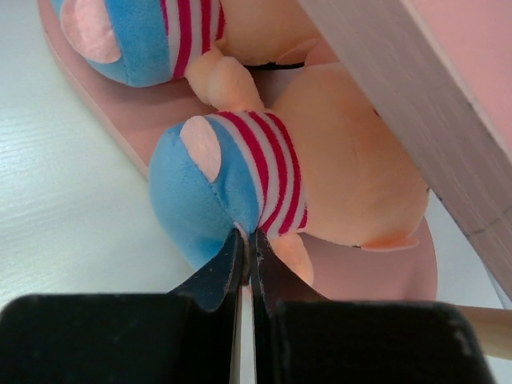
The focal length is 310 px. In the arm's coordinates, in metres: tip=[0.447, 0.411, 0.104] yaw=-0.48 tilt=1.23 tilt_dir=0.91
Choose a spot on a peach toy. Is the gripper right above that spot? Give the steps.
Peach toy: pixel (336, 184)
Going straight down, the gripper lands at: (197, 254)
Gap right in the picture ≈ 0.034 m
Gap up in the picture ≈ 0.025 m
Picture right, in the arm's axes = (cos(yaw), sin(yaw)) = (cos(-0.48), sin(-0.48)) = (0.887, -0.462)
Picture up, in the arm's axes = (-sin(yaw), cos(yaw)) = (0.462, 0.887)
Move = gap right · picture right + gap up · picture up = 0.034 · (0.887, -0.462) + 0.025 · (0.462, 0.887) = (0.042, 0.006) m
New position = tip + move = (0.447, 0.411) + (0.042, 0.006) = (0.489, 0.417) m
Distance to move = √(0.042² + 0.006²) = 0.042 m
Lined up (within 0.02 m)? 0.042 ≥ 0.02, so no
